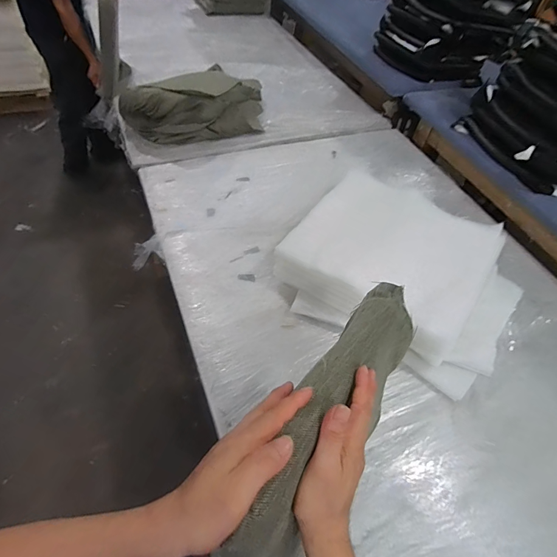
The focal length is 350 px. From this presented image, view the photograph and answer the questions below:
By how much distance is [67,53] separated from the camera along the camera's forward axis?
5.860ft

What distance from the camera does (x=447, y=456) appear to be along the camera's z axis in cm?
79.5

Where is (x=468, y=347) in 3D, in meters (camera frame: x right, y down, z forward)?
(0.491, 0.178, 0.908)

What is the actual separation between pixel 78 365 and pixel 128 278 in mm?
456

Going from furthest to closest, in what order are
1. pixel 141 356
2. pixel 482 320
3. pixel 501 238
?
pixel 141 356 > pixel 501 238 > pixel 482 320

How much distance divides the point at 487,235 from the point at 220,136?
1.058 metres

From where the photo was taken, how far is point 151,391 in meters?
1.420

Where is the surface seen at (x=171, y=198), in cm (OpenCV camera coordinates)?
(-37.8, -28.1, 123.6)

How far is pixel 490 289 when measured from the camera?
1041 mm

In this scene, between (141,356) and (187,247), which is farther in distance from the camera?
(141,356)

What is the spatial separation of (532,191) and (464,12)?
835 mm

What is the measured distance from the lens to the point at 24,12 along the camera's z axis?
1.598 m

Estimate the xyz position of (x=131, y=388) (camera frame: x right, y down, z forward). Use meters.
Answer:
(-0.596, 0.448, 1.426)

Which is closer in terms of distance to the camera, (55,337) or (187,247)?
(187,247)

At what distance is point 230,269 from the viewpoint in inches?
42.19

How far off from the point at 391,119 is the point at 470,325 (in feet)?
4.037

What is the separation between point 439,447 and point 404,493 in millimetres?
138

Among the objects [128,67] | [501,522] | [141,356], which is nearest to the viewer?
[501,522]

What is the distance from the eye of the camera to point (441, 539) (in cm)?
70.2

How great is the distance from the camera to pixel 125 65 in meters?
1.806

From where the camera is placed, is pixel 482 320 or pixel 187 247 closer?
pixel 482 320

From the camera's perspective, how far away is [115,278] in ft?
5.671

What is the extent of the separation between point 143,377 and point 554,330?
146.2 centimetres
